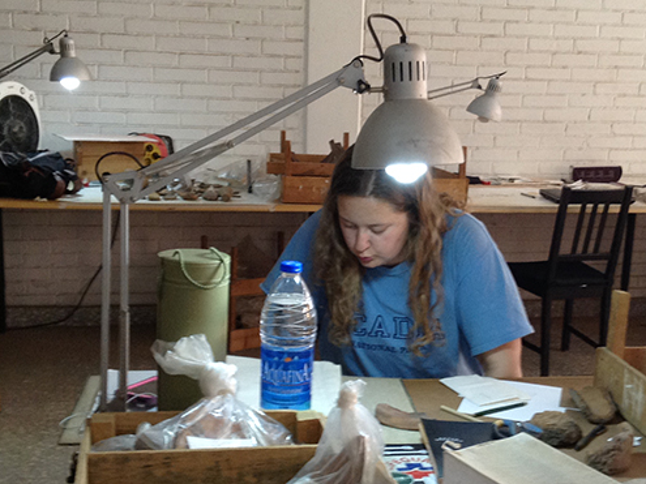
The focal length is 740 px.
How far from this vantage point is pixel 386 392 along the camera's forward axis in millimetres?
1507

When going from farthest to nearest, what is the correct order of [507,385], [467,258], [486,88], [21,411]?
[486,88] → [21,411] → [467,258] → [507,385]

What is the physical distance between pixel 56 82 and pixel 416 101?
3.41 m

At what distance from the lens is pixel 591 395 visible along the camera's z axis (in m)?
1.40

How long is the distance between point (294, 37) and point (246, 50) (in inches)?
11.0

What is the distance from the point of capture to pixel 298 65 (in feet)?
13.7

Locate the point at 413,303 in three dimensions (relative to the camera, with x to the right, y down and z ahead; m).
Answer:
(0.22, 0.15, 1.80)

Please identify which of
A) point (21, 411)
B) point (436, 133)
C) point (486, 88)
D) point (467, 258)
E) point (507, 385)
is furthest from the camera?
point (486, 88)

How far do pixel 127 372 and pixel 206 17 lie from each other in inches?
121

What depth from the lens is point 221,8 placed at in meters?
4.06

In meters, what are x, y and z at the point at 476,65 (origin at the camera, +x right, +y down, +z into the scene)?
(0.90, -1.03, 4.29)

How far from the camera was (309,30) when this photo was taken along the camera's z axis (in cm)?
412

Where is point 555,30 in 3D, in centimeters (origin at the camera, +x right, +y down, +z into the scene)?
(138, -125, 430)

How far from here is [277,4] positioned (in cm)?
410

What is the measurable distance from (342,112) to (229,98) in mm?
642

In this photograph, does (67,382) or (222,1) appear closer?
(67,382)

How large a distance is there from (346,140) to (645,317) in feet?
7.80

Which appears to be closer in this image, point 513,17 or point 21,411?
point 21,411

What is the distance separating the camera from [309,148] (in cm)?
427

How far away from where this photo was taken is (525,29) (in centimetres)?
428

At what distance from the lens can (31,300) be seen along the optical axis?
14.0ft

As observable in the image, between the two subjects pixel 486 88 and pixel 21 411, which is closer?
pixel 21 411

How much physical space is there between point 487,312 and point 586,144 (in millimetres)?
3058
